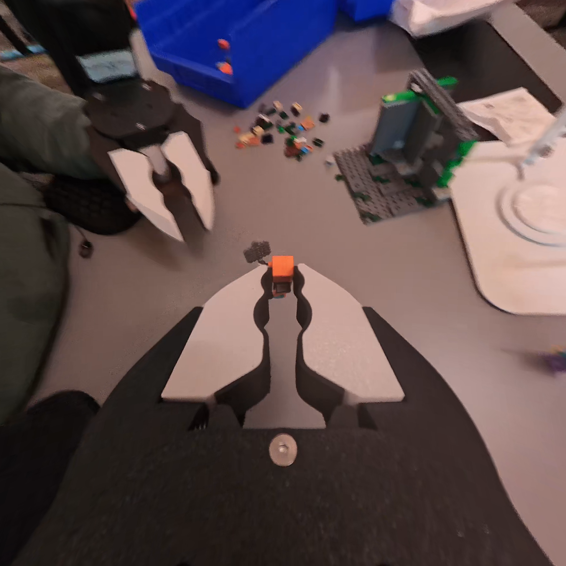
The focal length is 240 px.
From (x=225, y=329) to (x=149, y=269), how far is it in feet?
0.834

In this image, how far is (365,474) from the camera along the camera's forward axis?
0.151 ft

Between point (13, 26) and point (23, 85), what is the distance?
3909 mm

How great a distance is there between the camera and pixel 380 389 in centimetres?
6.5

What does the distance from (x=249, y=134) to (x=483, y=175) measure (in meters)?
0.319

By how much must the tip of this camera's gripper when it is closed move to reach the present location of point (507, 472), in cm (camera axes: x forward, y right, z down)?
(3.7, 17.1, 15.4)

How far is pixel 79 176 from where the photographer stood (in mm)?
326

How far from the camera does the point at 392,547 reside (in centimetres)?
3.8

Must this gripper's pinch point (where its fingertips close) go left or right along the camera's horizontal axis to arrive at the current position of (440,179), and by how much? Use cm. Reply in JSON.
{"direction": "right", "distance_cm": 17.1}

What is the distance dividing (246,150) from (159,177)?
0.524 feet

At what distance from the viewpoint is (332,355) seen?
0.075 m

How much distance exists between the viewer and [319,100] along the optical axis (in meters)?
0.383

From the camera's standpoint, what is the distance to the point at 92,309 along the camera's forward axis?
0.278 m

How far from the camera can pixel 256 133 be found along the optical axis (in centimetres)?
35.9

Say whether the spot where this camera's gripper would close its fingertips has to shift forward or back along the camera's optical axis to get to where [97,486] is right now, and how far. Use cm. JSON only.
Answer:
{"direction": "back", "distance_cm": 9.7}

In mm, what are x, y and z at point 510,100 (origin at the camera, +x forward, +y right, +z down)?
(326, 313, -250)

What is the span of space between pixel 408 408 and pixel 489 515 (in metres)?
0.021

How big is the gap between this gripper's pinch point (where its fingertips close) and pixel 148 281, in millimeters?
215

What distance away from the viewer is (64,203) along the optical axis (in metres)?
0.326

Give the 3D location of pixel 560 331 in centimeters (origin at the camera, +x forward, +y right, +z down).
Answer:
(21.5, 25.1, 4.4)

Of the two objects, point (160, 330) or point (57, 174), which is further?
point (57, 174)

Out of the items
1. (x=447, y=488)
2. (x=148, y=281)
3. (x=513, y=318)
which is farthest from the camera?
(x=148, y=281)

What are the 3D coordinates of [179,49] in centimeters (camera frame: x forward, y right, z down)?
(43.4, -19.0, -42.8)

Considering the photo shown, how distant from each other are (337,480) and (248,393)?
0.033m

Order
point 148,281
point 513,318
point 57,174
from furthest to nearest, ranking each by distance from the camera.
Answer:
point 57,174
point 148,281
point 513,318

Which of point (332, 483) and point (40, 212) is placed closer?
point (332, 483)

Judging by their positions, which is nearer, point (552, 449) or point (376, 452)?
point (376, 452)
